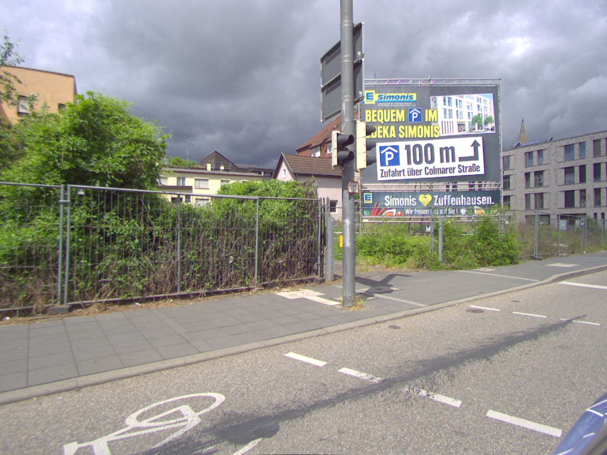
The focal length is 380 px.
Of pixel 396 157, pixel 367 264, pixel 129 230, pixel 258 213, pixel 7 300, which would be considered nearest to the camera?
pixel 7 300

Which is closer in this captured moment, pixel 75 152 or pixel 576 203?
pixel 75 152

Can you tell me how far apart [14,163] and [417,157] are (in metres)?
14.0

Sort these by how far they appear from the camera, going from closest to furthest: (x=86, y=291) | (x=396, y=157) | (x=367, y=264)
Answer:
1. (x=86, y=291)
2. (x=367, y=264)
3. (x=396, y=157)

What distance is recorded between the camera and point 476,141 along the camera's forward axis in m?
16.2

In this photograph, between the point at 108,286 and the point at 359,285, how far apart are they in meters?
5.18

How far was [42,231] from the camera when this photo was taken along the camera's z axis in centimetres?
653

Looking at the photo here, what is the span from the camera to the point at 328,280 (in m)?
9.23

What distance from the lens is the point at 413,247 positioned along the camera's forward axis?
41.9 feet

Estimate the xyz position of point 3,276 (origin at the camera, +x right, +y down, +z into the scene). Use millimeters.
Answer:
(-4470, 707, 5525)

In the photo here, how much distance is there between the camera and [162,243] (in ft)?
23.5

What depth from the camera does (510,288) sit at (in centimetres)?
873

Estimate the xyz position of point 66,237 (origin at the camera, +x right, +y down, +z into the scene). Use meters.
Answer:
(-3.85, 0.15, 6.04)

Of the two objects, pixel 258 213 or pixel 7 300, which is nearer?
pixel 7 300

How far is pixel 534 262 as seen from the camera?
13730 mm

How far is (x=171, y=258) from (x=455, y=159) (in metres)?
13.3

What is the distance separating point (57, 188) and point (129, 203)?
46.4 inches

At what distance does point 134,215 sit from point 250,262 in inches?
96.9

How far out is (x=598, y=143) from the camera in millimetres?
53252

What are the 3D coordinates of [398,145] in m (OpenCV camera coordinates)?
(4.05, -3.38, 16.14)

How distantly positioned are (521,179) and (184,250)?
68.1 metres

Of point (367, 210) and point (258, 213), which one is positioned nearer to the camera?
point (258, 213)

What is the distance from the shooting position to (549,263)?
1346 centimetres
